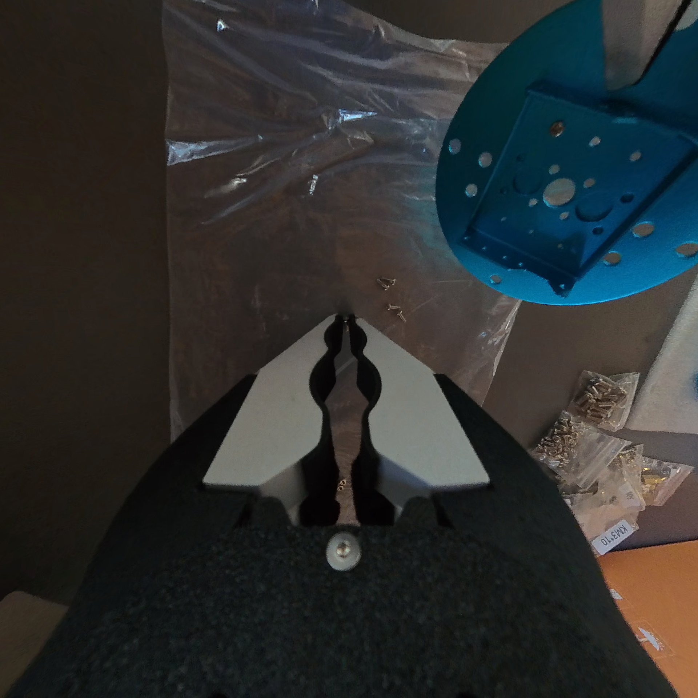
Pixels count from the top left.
[INFO] range to the spot at pixel (581, 304): 10.1 centimetres
[INFO] range to the plate at (491, 196): 9.7 centimetres
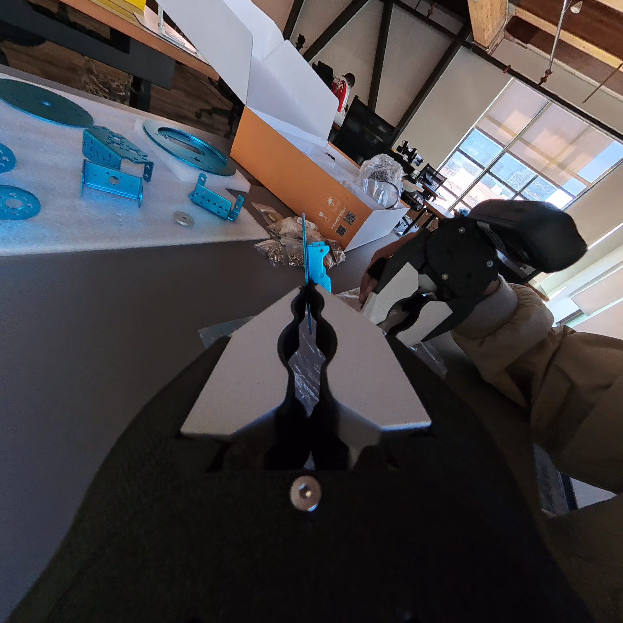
[INFO] range to the white foam sheet at (67, 229): 19.7 centimetres
[INFO] range to the orange box at (296, 178): 44.0 centimetres
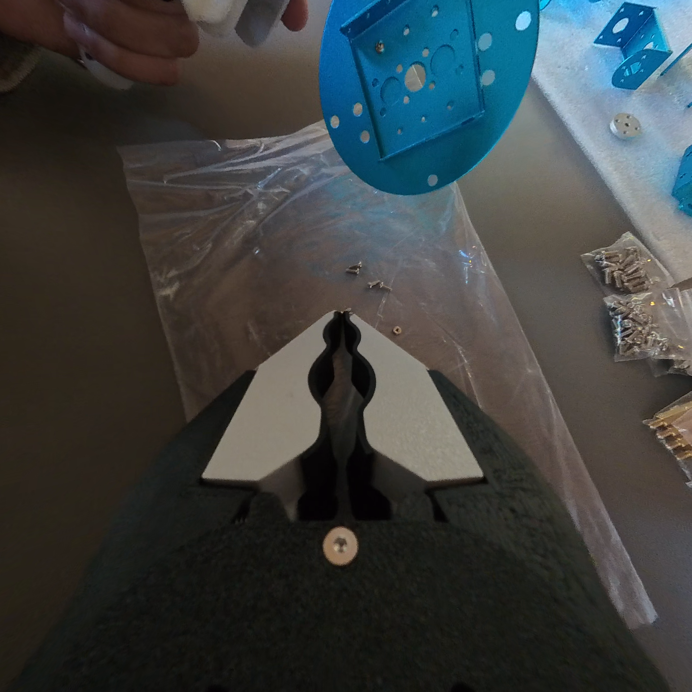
[INFO] range to the small nut at (396, 329): 15.6 centimetres
[INFO] range to the spot at pixel (656, 133): 20.5 centimetres
